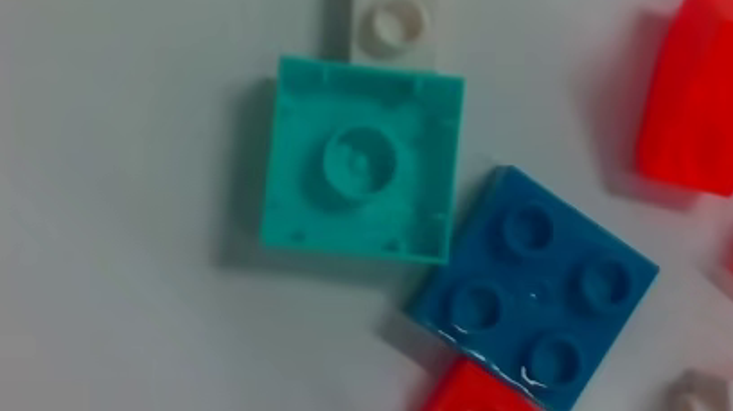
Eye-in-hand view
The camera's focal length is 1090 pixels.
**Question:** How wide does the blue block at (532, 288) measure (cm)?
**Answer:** 3

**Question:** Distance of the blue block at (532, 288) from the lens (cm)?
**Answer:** 19

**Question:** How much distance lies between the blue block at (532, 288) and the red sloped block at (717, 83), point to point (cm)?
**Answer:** 5

